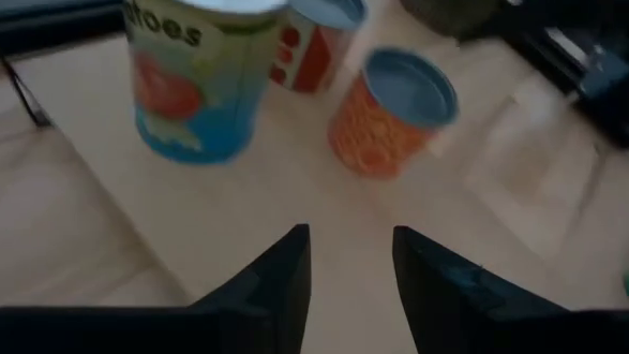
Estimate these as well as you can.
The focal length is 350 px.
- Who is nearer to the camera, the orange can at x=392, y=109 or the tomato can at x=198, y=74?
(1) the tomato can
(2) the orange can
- 1
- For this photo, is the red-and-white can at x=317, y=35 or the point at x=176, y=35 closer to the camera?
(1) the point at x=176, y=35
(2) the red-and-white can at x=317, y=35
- 1
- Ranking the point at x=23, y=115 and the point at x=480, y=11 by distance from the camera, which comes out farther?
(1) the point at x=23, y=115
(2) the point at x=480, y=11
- 2
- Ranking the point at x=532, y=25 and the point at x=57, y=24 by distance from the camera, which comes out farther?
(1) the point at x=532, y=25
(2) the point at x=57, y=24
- 2
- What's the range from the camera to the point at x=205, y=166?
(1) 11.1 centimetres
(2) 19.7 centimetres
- 2
